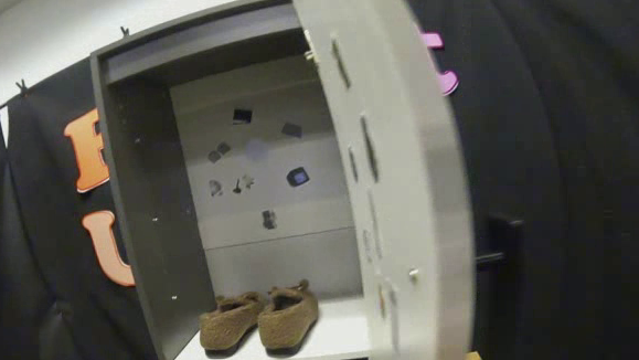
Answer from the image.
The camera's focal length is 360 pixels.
The scene depth at the pale shelf at pixel (331, 342) is 50.1 cm.
When pixel (61, 134) and pixel (344, 327) are compared by camera distance, the farther is pixel (61, 134).
Subtracting the depth of pixel (328, 311) from that of pixel (482, 188) gives 25.6 cm.
